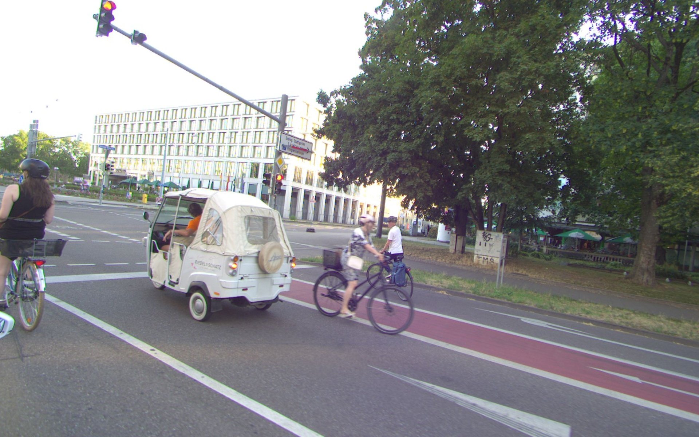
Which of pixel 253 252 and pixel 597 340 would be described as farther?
pixel 597 340

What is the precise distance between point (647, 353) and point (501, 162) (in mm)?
7712

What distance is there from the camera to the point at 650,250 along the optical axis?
14.7m

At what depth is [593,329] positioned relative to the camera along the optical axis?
7.98 meters

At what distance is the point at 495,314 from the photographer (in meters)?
8.17

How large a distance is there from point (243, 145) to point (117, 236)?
218ft

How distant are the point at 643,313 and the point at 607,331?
3.39 metres

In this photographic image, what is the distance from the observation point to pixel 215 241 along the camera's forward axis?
4.87 metres

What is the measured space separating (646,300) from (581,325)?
6452 mm

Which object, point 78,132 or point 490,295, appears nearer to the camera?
point 490,295

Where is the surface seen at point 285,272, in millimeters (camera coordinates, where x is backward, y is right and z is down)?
(-5422, -991, 649)

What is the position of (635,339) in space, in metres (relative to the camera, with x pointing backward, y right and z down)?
(-7.50, 5.94, 2.23)

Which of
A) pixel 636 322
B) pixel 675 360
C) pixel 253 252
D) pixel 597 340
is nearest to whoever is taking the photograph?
pixel 253 252

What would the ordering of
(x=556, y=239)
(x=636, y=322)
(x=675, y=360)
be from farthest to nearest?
(x=556, y=239) → (x=636, y=322) → (x=675, y=360)

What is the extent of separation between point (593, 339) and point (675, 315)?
5.96 metres

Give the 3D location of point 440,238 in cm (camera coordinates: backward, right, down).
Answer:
(-3733, 932, 103)

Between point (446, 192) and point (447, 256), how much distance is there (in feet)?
12.9

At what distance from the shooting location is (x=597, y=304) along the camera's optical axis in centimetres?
1081

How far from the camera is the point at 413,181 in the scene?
581 inches

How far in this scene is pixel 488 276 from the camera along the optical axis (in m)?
14.5

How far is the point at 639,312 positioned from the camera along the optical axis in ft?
33.6

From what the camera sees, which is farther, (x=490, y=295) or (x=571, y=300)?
(x=571, y=300)

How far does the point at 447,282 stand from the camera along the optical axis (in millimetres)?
11428
